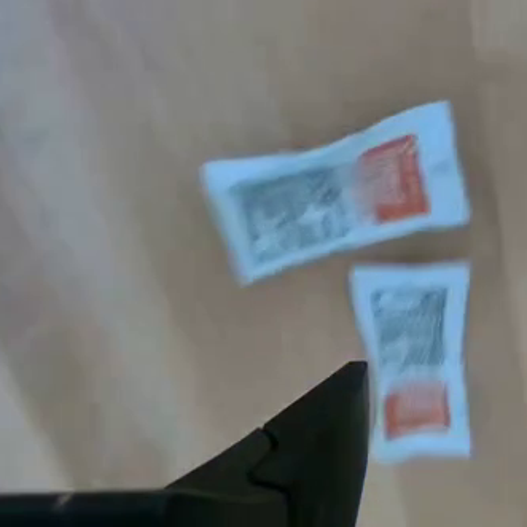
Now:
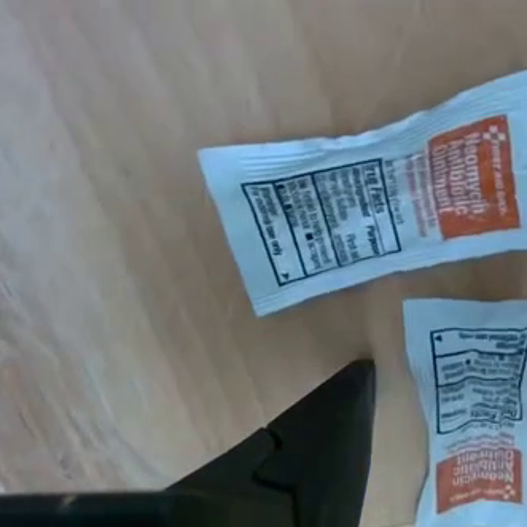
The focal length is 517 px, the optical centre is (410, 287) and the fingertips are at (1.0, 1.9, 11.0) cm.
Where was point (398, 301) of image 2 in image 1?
[348, 271]
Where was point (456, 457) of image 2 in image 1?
[397, 394]
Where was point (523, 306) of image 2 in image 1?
[438, 272]
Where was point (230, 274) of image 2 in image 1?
[224, 254]
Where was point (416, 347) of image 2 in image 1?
[363, 305]
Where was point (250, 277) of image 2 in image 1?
[239, 256]
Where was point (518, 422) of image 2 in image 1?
[442, 362]
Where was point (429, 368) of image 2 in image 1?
[373, 322]
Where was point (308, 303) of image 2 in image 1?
[281, 274]
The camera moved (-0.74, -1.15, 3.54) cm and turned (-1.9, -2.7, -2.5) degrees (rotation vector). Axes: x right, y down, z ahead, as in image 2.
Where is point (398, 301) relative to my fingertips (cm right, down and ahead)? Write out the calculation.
In image 1: (348, 271)
Lens distortion: small
With the camera's turn undone = (348, 271) rotated by (1.9, 2.7, 2.5) degrees = (374, 252)
Parallax in y = 252 - 301 = -49 px
Pixels from centre = 252 - 287 = -35 px
Depth = (focal length · move down - pixels from centre · move ahead) / parallax = (517 · (-1.15) - (-35) · 3.54) / (-49) = (-594.55 - (-123.9)) / (-49) = -470.65 / (-49) = 9.6 cm
Right of the camera = (x - centre x) · depth / focal length = (398 - 410) · 9.6 / 517 = -0.2 cm
Down from the camera = (y - centre y) · depth / focal length = (301 - 287) · 9.6 / 517 = 0.3 cm
Offset = (right, down, depth) - fingertips = (-0.2, 0.3, 9.6) - (1.0, 1.9, 11.0) = (-1.2, -1.6, -1.4) cm
Between the fingers? no
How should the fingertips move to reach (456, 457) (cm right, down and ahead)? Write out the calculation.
In image 1: (397, 394)
Lens distortion: small
With the camera's turn undone = (397, 394) rotated by (1.9, 2.7, 2.5) degrees = (417, 376)
Parallax in y = 376 - 457 = -81 px
Pixels from centre = 376 - 287 = 89 px
Depth = (focal length · move down - pixels from centre · move ahead) / parallax = (517 · (-1.15) - 89 · 3.54) / (-81) = (-594.55 - 315.06) / (-81) = -909.61 / (-81) = 11.2 cm
Right of the camera = (x - centre x) · depth / focal length = (456 - 410) · 11.2 / 517 = 1.0 cm
Down from the camera = (y - centre y) · depth / focal length = (457 - 287) · 11.2 / 517 = 3.7 cm
Offset = (right, down, depth) - fingertips = (1.0, 3.7, 11.2) - (1.0, 1.9, 11.0) = (0.0, 1.8, 0.2) cm
Between the fingers? maybe
